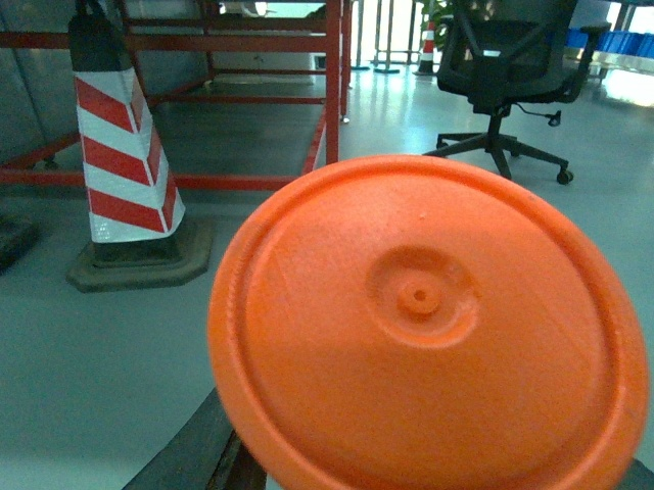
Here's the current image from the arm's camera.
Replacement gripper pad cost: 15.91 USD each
What depth does the camera see the spot at (429, 327) at? Give it in centimeters. Just the number.
Answer: 6.9
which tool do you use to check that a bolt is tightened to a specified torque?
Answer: a torque wrench
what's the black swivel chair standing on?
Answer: the floor
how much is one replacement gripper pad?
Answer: 15.91 USD
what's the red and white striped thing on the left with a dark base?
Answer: a traffic cone
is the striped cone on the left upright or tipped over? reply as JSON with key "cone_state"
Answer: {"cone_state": "upright"}
